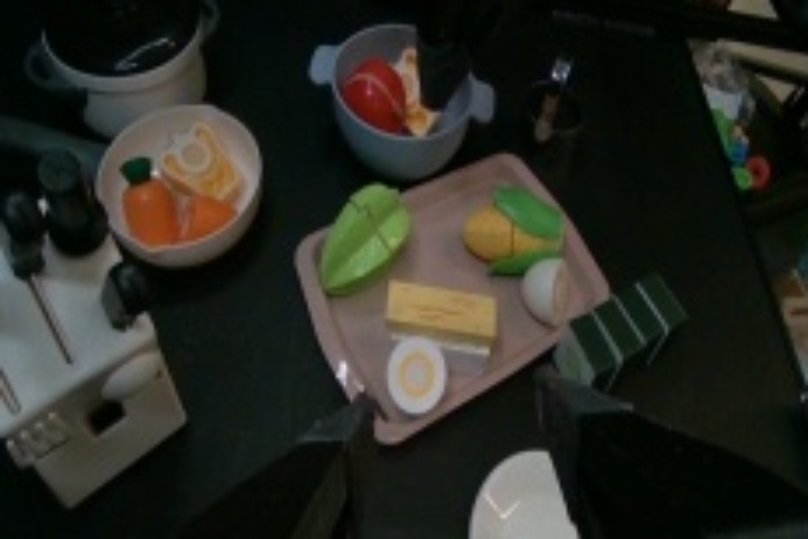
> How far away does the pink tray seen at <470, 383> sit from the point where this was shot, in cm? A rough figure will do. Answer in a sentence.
The distance from the camera to the pink tray seen at <470, 383> is 39 centimeters.
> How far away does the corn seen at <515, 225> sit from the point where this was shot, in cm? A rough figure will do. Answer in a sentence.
The distance from the camera to the corn seen at <515, 225> is 43 centimeters.
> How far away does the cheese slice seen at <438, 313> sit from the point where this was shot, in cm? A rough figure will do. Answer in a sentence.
The distance from the camera to the cheese slice seen at <438, 313> is 38 centimeters.
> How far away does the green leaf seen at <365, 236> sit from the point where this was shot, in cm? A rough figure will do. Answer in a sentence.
The distance from the camera to the green leaf seen at <365, 236> is 41 centimeters.
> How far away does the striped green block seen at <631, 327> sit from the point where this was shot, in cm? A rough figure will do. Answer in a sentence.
The distance from the camera to the striped green block seen at <631, 327> is 39 centimeters.
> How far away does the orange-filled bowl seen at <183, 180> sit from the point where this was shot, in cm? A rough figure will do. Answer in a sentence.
The distance from the camera to the orange-filled bowl seen at <183, 180> is 41 centimeters.
